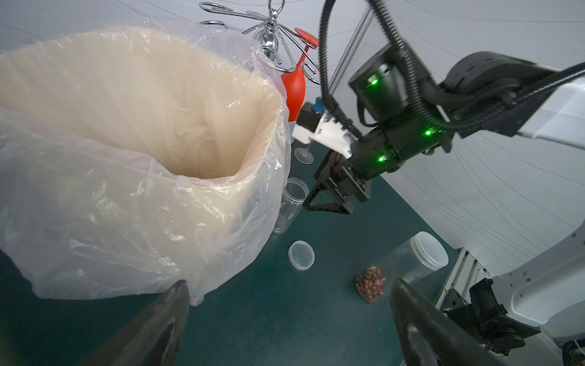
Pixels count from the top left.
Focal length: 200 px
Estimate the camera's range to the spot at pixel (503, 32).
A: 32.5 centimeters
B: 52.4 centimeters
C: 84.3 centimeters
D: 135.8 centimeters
B
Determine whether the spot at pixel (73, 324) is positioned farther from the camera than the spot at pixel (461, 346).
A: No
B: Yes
B
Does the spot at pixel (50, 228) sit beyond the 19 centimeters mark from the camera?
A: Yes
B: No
B
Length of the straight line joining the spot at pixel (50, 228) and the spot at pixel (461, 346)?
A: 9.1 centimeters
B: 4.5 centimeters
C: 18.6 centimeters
C
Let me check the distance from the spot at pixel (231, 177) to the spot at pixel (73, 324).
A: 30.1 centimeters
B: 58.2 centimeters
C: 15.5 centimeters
A
